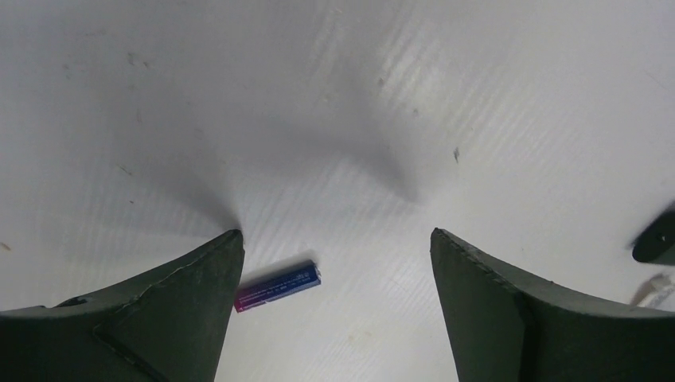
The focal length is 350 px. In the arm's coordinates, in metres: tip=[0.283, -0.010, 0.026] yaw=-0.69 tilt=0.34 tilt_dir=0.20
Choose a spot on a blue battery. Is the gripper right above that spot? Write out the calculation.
Blue battery: pixel (277, 286)
Going straight down, the gripper lands at: (336, 232)
Error right in the image ~ -0.030 m
Error up in the image ~ -0.027 m
Image right, in the arm's axes = (cos(yaw), sin(yaw)) = (cos(-0.69), sin(-0.69)) = (0.771, -0.637)
Image up, in the arm's axes = (-sin(yaw), cos(yaw)) = (0.637, 0.771)
Move = error right * image right + error up * image up = -0.030 * (0.771, -0.637) + (-0.027) * (0.637, 0.771) = (-0.040, -0.002) m
Target = tip + move = (0.283, -0.010) + (-0.040, -0.002) = (0.243, -0.012) m
Length of the move = sqrt((-0.040)**2 + (-0.002)**2) = 0.040 m
Lined up (within 0.02 m)? 0.040 >= 0.02, so no
